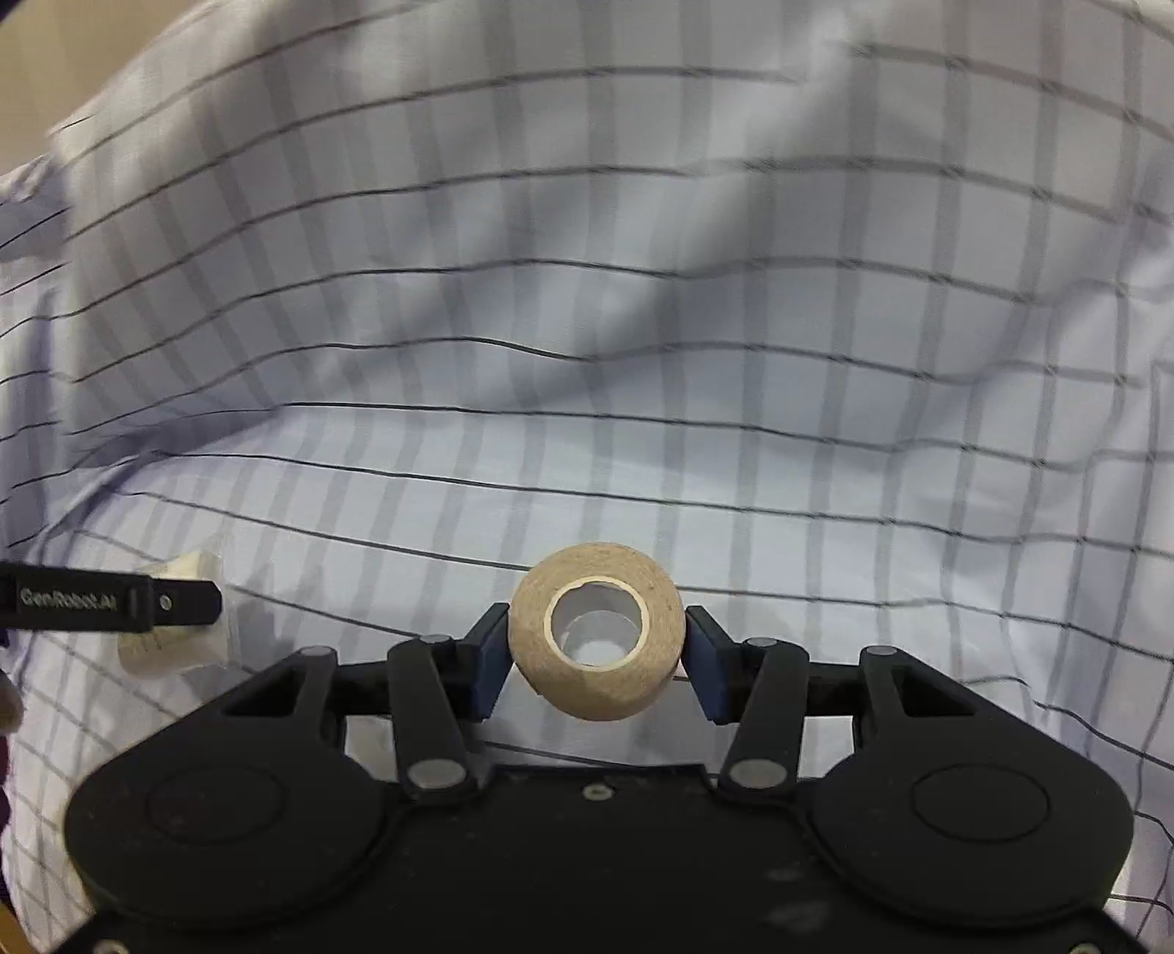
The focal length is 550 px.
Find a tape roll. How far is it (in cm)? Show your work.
Location: (585, 577)
Edge pixels: (543, 695), (651, 559)
Size in pixels = sqrt((651 - 543)^2 + (695 - 559)^2) = 174 px
Real size ≈ 4.1 cm
Distance = focal length * real size / size in pixels = 550 * 4.1 / 174 = 13.0 cm
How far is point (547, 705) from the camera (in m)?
0.209
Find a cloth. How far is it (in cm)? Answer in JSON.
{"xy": [797, 303], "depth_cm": 16.0}
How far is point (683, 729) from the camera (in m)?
0.201
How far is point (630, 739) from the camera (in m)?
0.200
